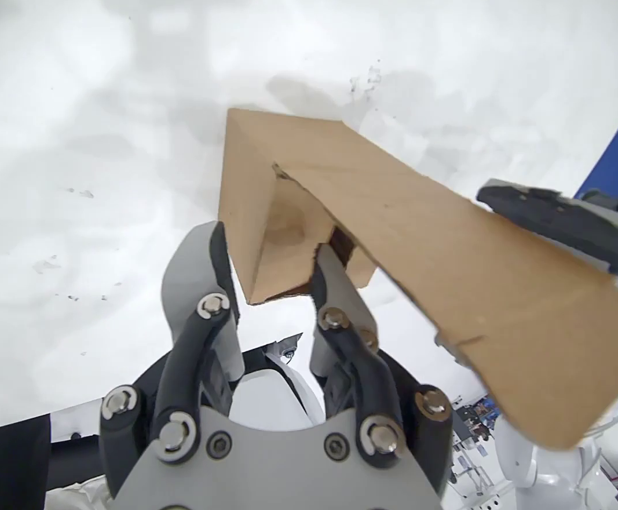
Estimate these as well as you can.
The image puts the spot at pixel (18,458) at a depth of 445 mm.
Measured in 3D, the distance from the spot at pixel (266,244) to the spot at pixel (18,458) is 765 mm.
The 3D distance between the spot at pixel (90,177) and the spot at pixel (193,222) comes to 68 mm.
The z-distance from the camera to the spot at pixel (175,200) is 175 mm.
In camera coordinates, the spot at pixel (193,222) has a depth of 190 mm.
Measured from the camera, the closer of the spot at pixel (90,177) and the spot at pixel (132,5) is the spot at pixel (132,5).
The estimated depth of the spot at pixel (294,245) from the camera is 138 mm.
